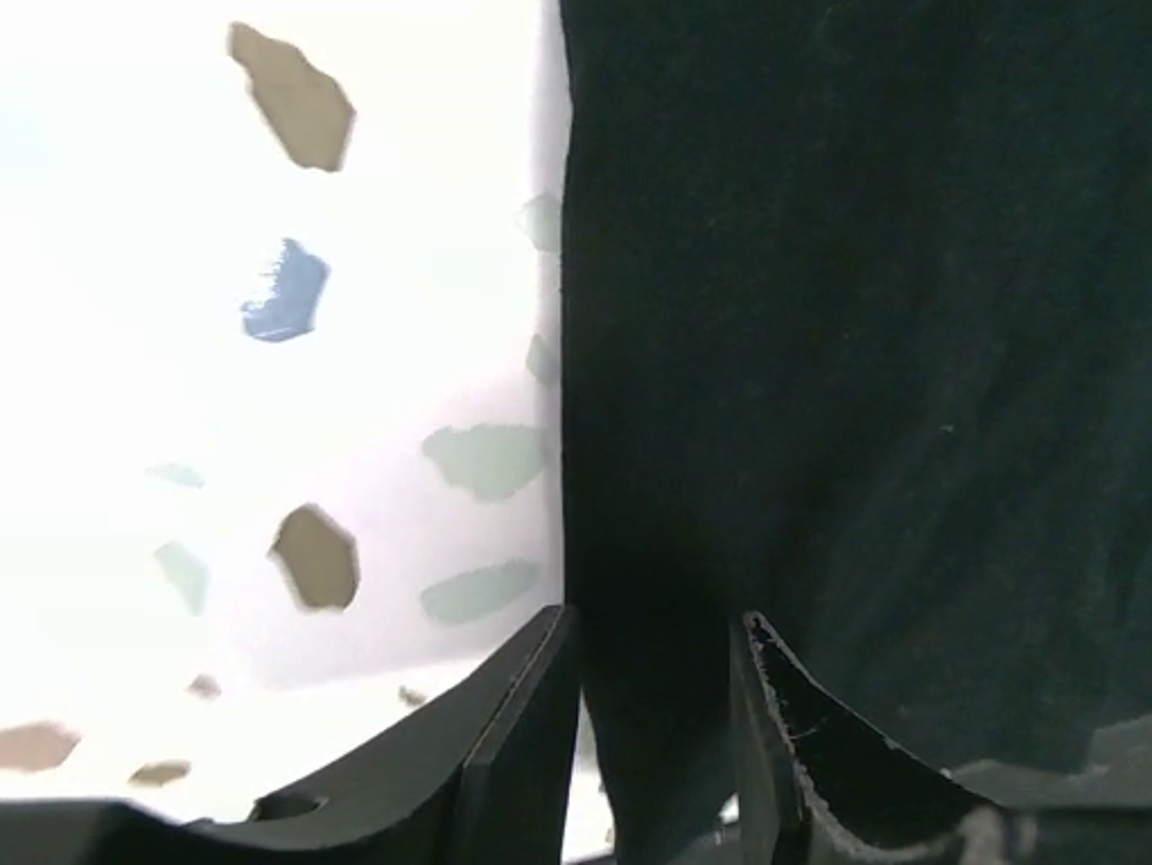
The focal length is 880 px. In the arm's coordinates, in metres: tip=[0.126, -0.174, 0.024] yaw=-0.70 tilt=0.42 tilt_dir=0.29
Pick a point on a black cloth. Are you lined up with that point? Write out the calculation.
Black cloth: pixel (985, 247)
Spot straight below the gripper: (641, 590)
Error right in the image: about 0.060 m
Error up in the image: about 0.058 m
Image right, in the arm's axes = (cos(yaw), sin(yaw)) = (cos(-0.70), sin(-0.70)) = (0.765, -0.644)
Image up, in the arm's axes = (-sin(yaw), cos(yaw)) = (0.644, 0.765)
Move = error right * image right + error up * image up = 0.060 * (0.765, -0.644) + 0.058 * (0.644, 0.765) = (0.083, 0.006) m
Target = tip + move = (0.126, -0.174) + (0.083, 0.006) = (0.209, -0.168) m
Length of the move = sqrt(0.083^2 + 0.006^2) = 0.083 m
Lined up (within 0.02 m)? 0.083 >= 0.02, so no
